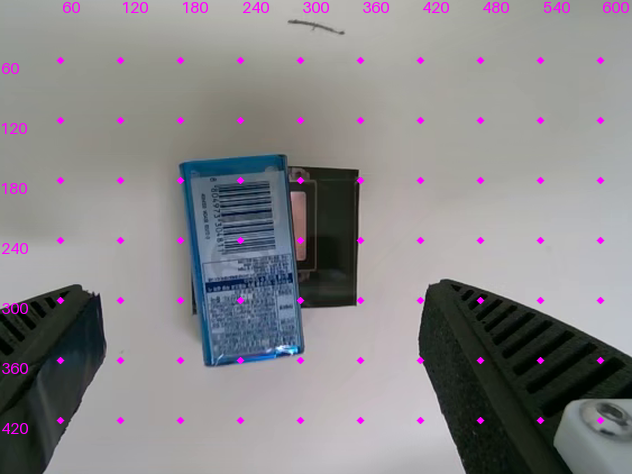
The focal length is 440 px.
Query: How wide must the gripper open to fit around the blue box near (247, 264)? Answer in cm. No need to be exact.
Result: From the image, the width of the blue box near (247, 264) is estimated at 4 centimetres.
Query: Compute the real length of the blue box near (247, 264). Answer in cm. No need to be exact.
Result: Measured along its longest side, the blue box near (247, 264) is about 7 centimetres.
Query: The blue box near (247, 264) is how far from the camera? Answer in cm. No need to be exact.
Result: The camera is separated from the blue box near (247, 264) by 16 centimetres.
